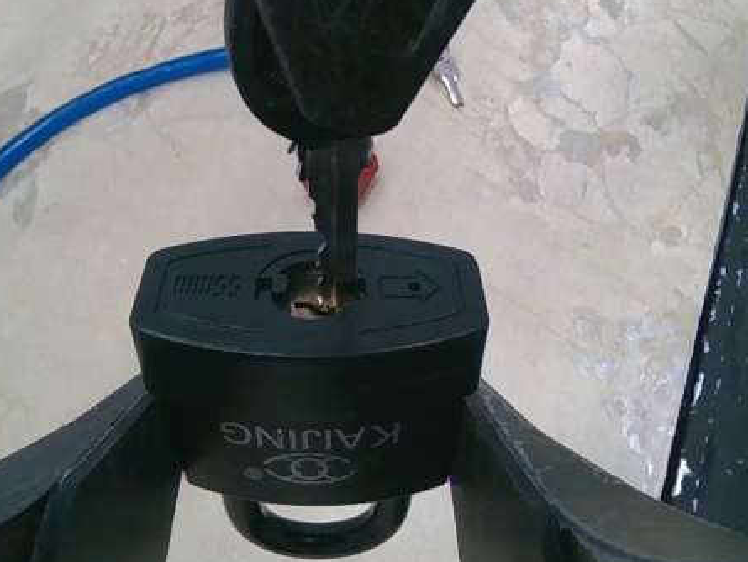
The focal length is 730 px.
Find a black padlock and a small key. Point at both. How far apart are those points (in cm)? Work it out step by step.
Black padlock: pixel (311, 397), depth ≈ 11.1 cm
Small key: pixel (451, 83), depth ≈ 45.2 cm
Offset in the image plane ≈ 15.0 cm
Depth offset = 45.2 - 11.1 = 34.1 cm
Straight-line distance = √(offset in the image plane² + depth offset²) = √(15.0² + 34.1²) = 37.3 cm
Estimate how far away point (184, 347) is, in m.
0.11
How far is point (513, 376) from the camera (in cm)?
35.5
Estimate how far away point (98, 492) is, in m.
0.09
